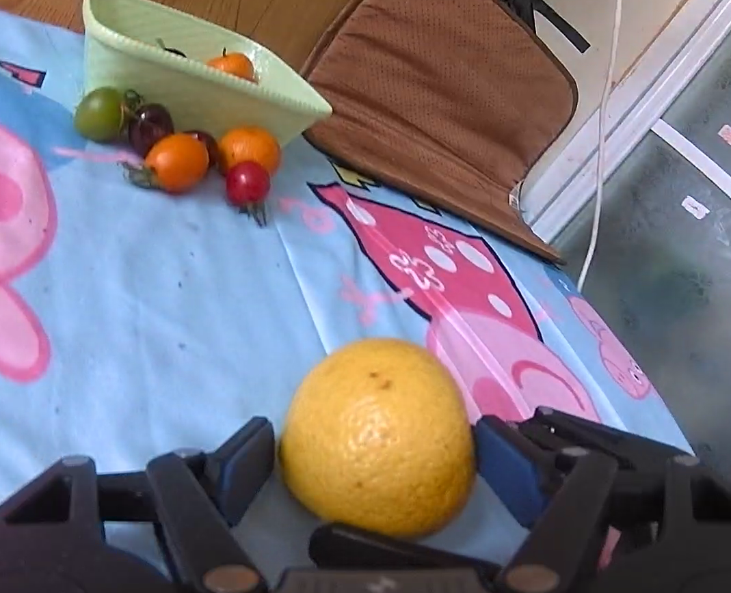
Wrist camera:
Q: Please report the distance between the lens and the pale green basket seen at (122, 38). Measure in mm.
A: 214 mm
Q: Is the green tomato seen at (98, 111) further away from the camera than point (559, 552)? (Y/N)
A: Y
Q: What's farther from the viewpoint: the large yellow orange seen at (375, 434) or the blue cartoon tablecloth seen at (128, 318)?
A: The blue cartoon tablecloth
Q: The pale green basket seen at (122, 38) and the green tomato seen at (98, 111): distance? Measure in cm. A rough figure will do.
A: 4 cm
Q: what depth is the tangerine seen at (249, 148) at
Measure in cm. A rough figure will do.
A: 28 cm
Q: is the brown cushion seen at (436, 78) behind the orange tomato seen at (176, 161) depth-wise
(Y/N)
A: Y
